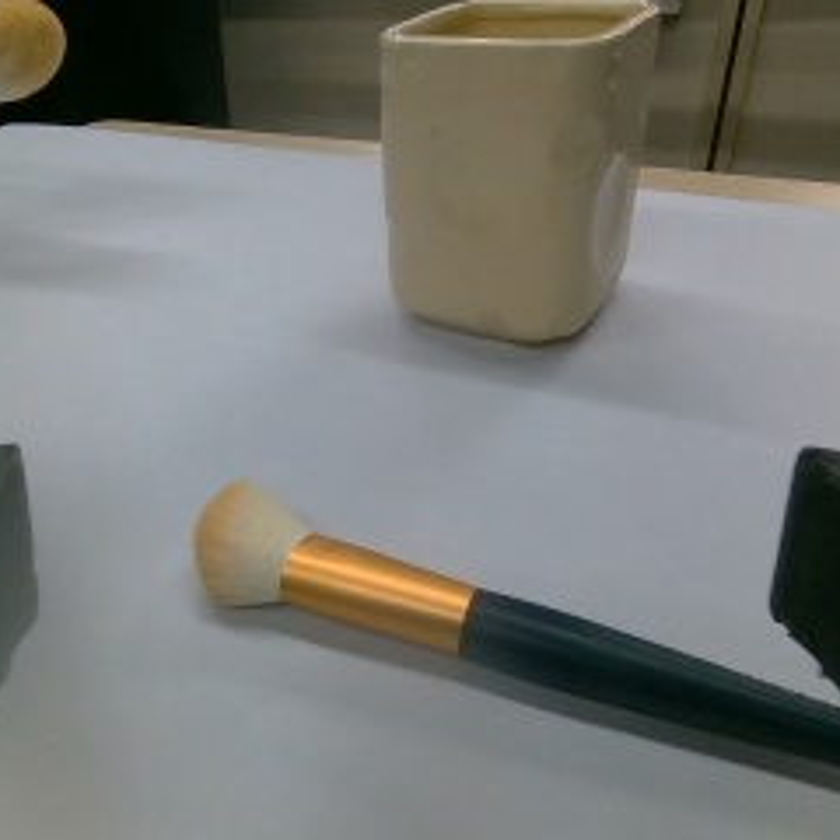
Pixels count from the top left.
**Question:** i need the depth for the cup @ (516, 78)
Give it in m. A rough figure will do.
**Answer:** 0.24

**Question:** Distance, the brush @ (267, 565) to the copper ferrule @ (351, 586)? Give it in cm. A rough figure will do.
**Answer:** 2

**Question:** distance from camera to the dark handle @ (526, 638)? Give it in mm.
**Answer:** 170

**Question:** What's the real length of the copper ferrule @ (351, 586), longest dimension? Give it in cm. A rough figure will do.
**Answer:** 5

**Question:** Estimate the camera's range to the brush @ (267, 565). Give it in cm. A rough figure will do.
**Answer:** 19

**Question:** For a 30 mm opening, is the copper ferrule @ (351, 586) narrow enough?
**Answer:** yes

